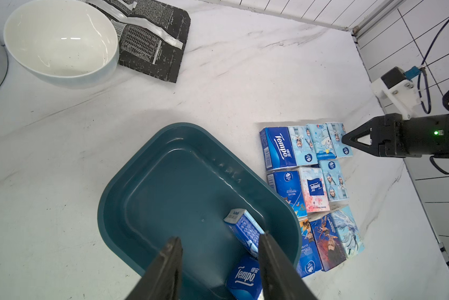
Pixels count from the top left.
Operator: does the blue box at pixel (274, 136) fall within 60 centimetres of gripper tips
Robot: yes
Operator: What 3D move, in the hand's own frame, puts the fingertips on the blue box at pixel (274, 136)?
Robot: 10.9 centimetres right / 5.4 centimetres down / 23.4 centimetres forward
